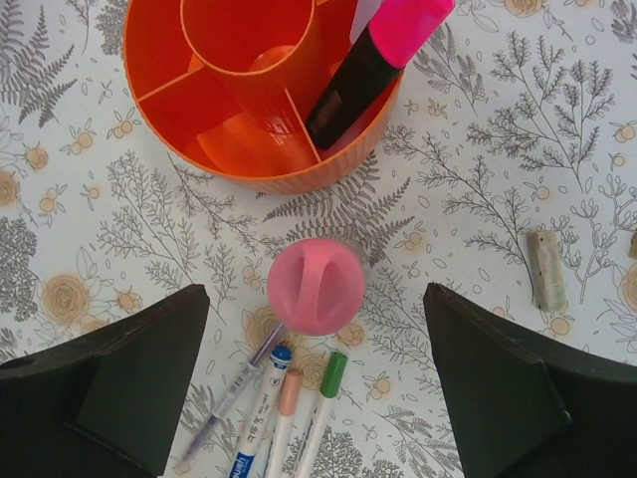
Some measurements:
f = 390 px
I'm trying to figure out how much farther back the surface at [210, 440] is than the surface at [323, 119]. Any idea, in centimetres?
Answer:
8.0
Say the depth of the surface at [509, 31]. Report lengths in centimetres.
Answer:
27.5
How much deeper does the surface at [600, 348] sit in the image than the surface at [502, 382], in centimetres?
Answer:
18.1
